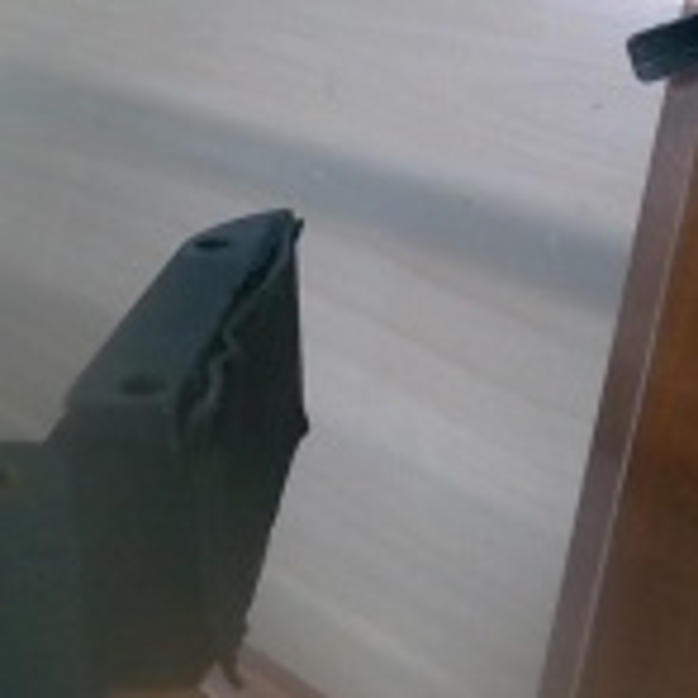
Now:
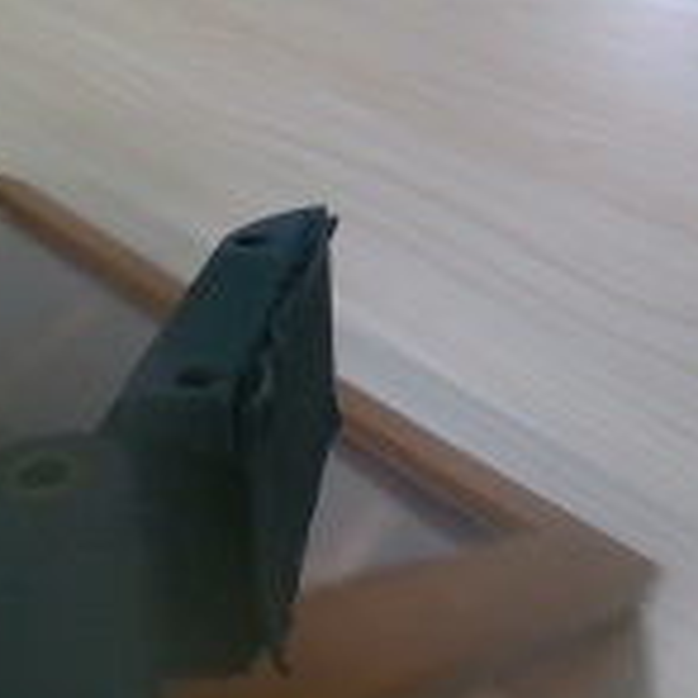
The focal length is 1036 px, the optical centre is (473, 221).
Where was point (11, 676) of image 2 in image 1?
on the gripper
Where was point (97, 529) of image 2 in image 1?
on the gripper
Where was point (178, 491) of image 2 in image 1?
on the gripper
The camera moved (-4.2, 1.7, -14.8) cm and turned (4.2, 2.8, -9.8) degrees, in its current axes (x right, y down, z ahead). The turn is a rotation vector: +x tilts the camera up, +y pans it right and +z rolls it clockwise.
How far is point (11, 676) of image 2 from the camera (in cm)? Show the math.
In image 1: it moves with the camera, so can't triangulate
Estimated depth ~ 5.3 cm
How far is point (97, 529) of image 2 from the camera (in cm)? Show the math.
In image 1: it moves with the camera, so can't triangulate
Estimated depth ~ 6.3 cm
